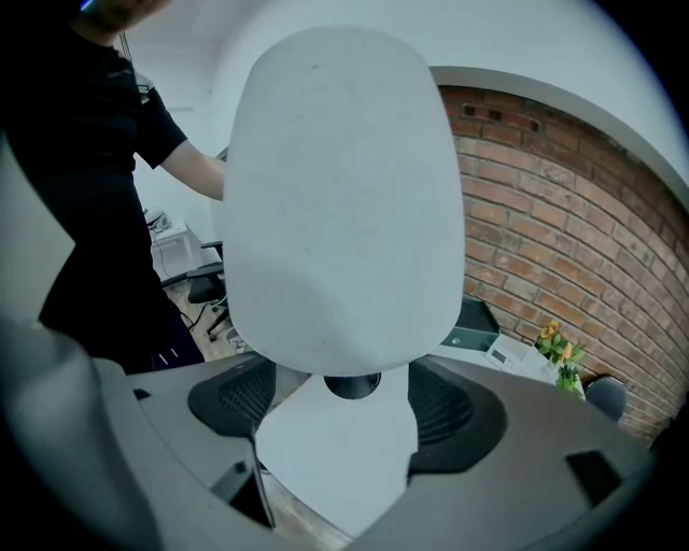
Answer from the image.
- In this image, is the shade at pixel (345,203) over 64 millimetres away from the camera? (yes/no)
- no
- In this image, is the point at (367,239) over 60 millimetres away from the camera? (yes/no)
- no
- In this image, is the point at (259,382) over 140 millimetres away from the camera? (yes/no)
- no
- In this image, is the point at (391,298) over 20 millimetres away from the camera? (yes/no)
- yes
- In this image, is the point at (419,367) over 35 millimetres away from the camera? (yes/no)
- yes
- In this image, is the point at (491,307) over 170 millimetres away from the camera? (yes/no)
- yes
